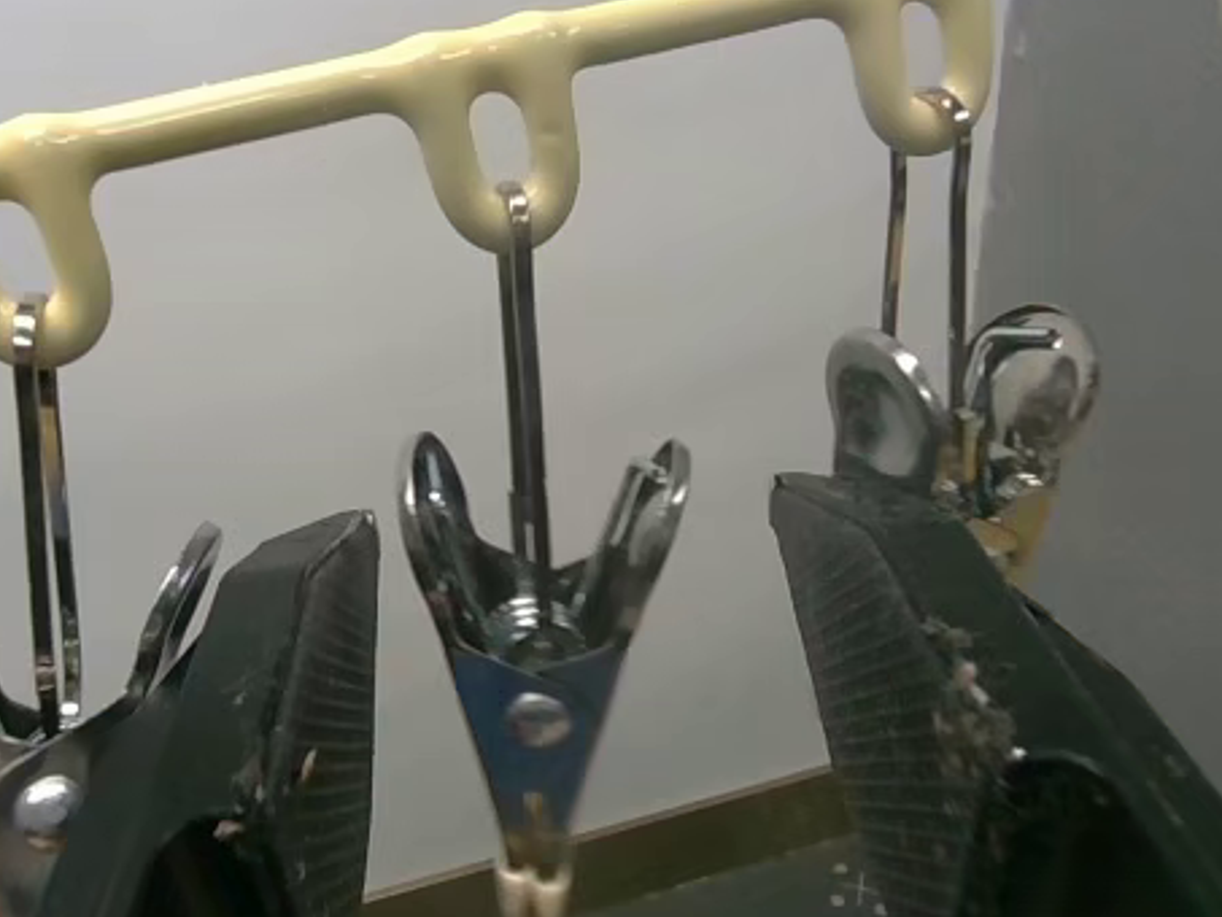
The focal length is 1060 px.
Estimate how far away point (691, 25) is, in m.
0.144
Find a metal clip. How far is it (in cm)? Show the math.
Location: (538, 635)
Endpoints: (402, 529), (645, 601)
Span in the image = √((645 - 402)² + (601 - 529)²) = 253 px
Real span ≈ 3.2 cm
Depth = focal length × real span / span in the image = 1060 × 3.2 / 253 = 13.4 cm
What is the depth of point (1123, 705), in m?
0.066
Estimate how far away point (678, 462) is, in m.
0.137
